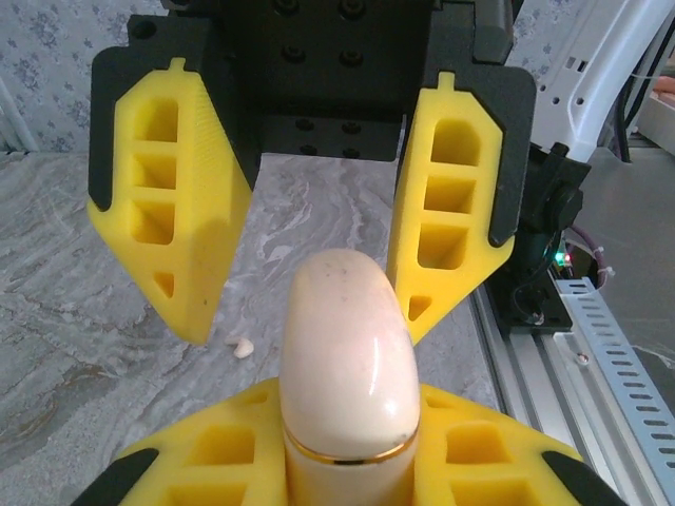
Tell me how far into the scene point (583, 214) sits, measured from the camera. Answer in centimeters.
about 53.8 cm
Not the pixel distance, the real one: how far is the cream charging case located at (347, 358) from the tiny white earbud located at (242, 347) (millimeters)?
about 325 mm
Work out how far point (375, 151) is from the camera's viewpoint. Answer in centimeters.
about 15.1 cm
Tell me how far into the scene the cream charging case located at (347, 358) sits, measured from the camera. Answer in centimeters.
about 6.2 cm
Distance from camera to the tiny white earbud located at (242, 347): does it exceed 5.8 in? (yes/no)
yes
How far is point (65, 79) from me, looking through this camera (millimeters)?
about 661 mm
